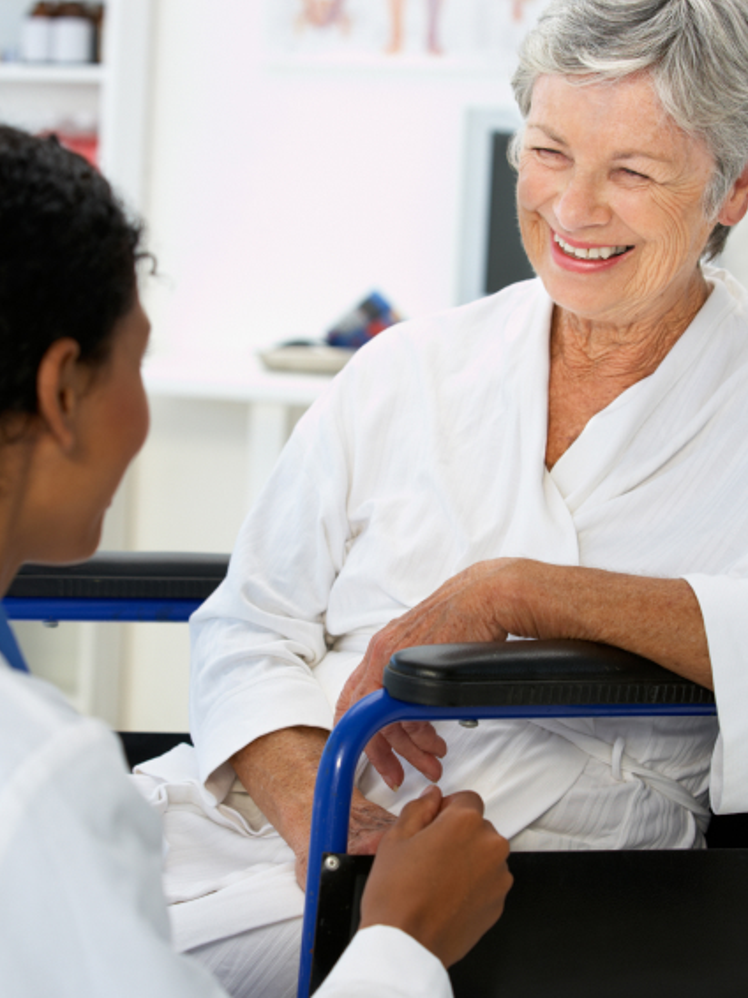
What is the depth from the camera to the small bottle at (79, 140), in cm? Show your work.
Edges: (55, 126), (98, 166)
Actual span across the line of sight: about 17.6 cm
Span in pixels = sqrt((98 - 55)^2 + (166 - 126)^2) = 59 px
Focal length: about 1150 px
Depth = focal length * actual span / span in pixels = 1150 * 17.6 / 59 = 343.1 cm
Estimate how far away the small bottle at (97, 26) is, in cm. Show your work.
Edges: (95, 2), (95, 62)
Actual span across the line of sight: about 17.6 cm
Span in pixels = 62 - 2 = 60 px
Depth = focal length * actual span / span in pixels = 1150 * 17.6 / 60 = 337.3 cm
